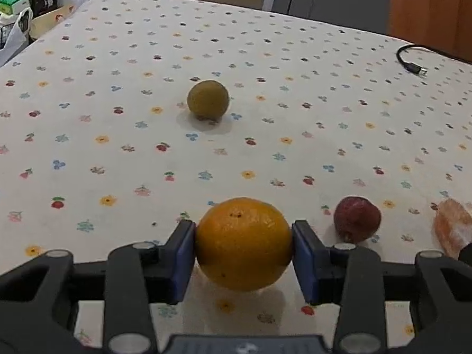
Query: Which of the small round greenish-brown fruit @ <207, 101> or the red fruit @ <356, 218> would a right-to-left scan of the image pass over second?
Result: The small round greenish-brown fruit.
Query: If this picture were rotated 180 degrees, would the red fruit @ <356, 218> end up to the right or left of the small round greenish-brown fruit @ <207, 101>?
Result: Left.
